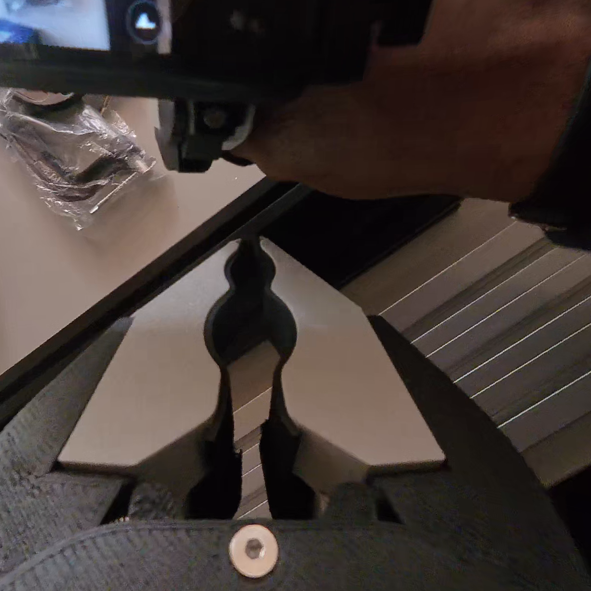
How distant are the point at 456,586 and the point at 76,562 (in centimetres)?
4.7

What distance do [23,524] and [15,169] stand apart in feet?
1.35

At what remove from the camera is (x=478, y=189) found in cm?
11.4

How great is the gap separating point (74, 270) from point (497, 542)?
350mm

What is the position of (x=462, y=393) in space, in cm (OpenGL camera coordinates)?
(3.1, -1.9, -8.1)

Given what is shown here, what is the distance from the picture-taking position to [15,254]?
1.103 feet

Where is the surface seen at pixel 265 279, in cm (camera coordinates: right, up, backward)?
(-1.0, 0.5, -12.1)

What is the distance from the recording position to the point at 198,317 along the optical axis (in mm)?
94

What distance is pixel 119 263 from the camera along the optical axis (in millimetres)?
316

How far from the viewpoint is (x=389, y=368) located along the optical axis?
0.278 ft

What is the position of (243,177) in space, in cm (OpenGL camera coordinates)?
(-4.5, 9.5, -30.9)

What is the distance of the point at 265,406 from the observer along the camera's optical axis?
0.25 metres

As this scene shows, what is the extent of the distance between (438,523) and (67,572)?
0.05 metres

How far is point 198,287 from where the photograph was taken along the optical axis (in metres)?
0.10

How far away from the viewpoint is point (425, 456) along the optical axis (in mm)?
69

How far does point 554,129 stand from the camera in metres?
0.10
